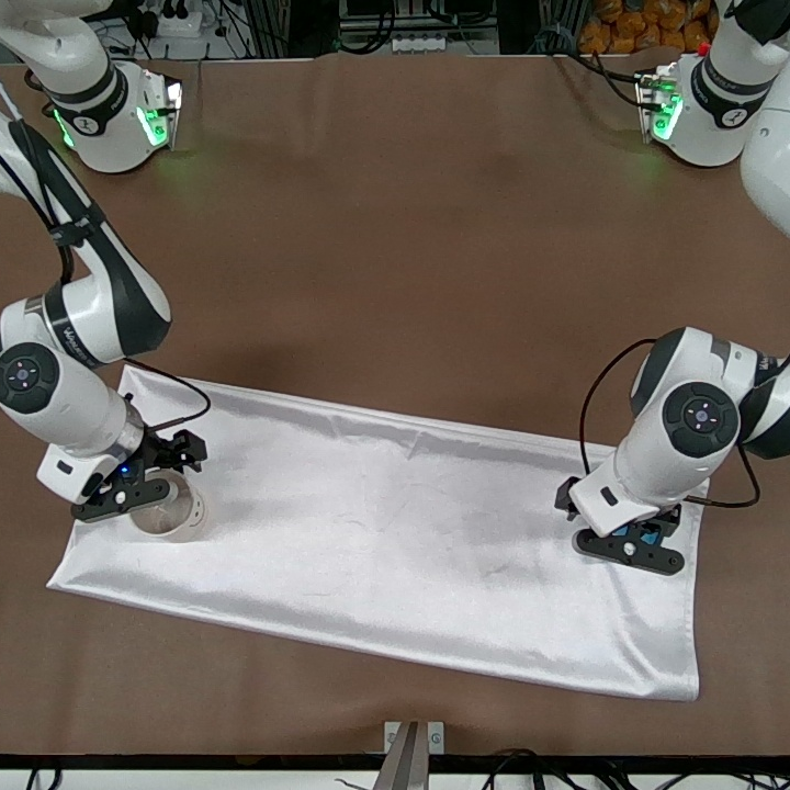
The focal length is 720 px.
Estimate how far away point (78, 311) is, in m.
0.748
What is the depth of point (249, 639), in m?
1.005
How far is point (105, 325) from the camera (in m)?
0.754
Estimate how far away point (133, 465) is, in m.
0.846
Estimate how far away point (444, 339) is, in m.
1.149
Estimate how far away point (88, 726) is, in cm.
97.0
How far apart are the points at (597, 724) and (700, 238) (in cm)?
78.0
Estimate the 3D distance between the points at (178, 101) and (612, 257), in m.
0.834
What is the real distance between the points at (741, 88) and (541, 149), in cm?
32.4
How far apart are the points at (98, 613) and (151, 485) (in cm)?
30.6
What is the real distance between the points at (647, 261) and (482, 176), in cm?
31.5
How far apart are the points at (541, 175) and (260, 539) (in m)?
0.770
